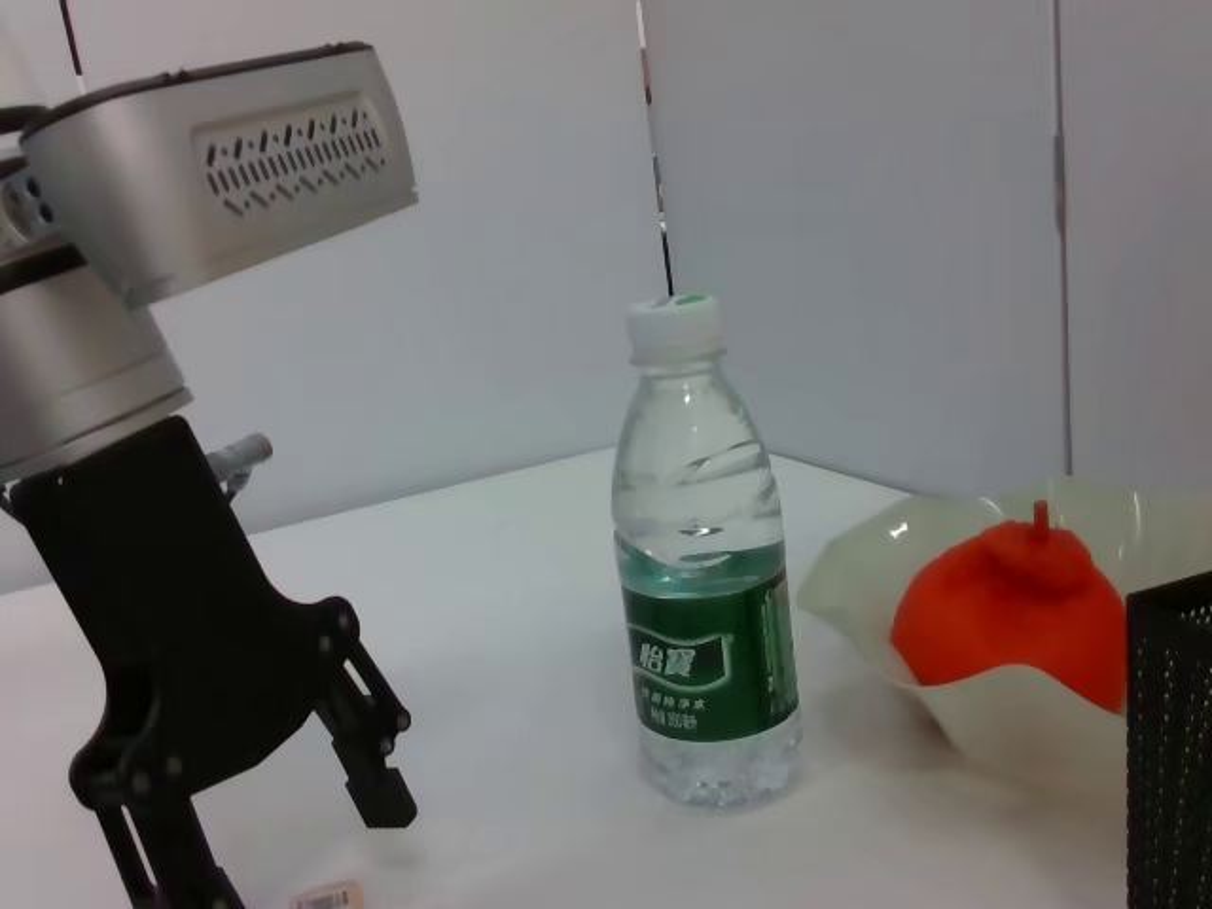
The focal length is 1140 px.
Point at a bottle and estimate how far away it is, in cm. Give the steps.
Position in the image: (705, 589)
Edges: (676, 298), (723, 807)
Size in pixels = sqrt((723 - 676)^2 + (807 - 298)^2) = 511 px
Actual size ≈ 18.2 cm
Distance = focal length * actual size / size in pixels = 1140 * 18.2 / 511 = 40.6 cm
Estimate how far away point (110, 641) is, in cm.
29.3
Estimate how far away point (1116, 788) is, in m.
0.371
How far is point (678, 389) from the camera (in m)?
0.384
